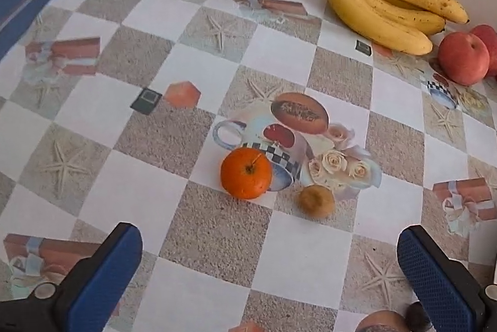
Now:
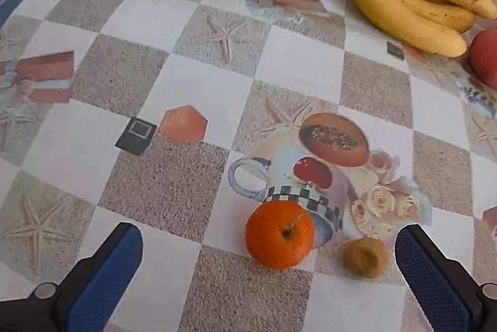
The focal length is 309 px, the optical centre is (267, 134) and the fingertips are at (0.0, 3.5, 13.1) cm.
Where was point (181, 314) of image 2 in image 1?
[167, 230]
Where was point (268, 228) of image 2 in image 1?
[236, 164]
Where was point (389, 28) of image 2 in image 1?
[360, 29]
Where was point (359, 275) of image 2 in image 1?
[309, 215]
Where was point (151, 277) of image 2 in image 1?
[147, 202]
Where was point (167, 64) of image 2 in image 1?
[173, 50]
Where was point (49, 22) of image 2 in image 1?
[79, 14]
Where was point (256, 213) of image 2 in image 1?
[228, 156]
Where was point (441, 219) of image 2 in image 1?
[390, 184]
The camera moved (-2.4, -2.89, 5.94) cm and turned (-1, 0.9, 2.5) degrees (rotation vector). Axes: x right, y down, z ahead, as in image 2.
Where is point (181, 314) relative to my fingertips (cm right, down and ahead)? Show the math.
Match in image 1: (167, 230)
Lens distortion: too large to triangulate
Depth by eye ≈ 14.0 cm
Right of the camera ≈ -4.5 cm
Down from the camera ≈ 9.5 cm
From the fingertips = (right, down, depth) - fingertips = (-4.5, 9.5, 14.0) - (0.0, 3.5, 13.1) = (-4.5, 6.0, 0.9) cm
Between the fingers? no
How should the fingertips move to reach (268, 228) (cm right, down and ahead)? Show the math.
Match in image 1: (236, 164)
Lens distortion: small
Without the rotation = (236, 164) rotated by (1, -0.9, -2.5) degrees = (232, 160)
Parallax in y = 160 - 228 = -68 px
Pixels from centre = 160 - 134 = 26 px
Depth = (focal length * move down - pixels from centre * move ahead) / parallax = (309 * (-2.89) - 26 * 5.94) / (-68) = (-893.01 - 154.44) / (-68) = -1047.45 / (-68) = 15.4 cm
Right of the camera = (x - centre x) * depth / focal length = (268 - 267) * 15.4 / 309 = 0.0 cm
Down from the camera = (y - centre y) * depth / focal length = (228 - 134) * 15.4 / 309 = 4.7 cm
From the fingertips = (right, down, depth) - fingertips = (0.0, 4.7, 15.4) - (0.0, 3.5, 13.1) = (0.0, 1.2, 2.3) cm
Between the fingers? no
